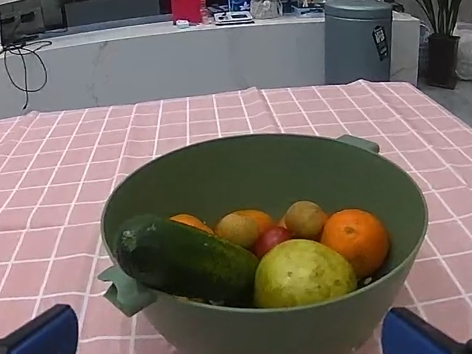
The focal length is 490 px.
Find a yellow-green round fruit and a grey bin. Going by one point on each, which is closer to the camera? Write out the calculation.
Yellow-green round fruit: pixel (298, 271), depth ≈ 26.4 cm
Grey bin: pixel (356, 23), depth ≈ 157.2 cm
Compare the depths: 26.4 < 157.2
Closer to the camera: yellow-green round fruit
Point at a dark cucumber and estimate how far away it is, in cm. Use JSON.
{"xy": [167, 256], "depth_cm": 21.8}
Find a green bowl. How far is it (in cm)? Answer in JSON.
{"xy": [211, 179], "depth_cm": 37.1}
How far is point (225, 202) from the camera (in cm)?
37.7
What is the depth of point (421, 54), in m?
1.987
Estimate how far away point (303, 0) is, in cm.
189.7
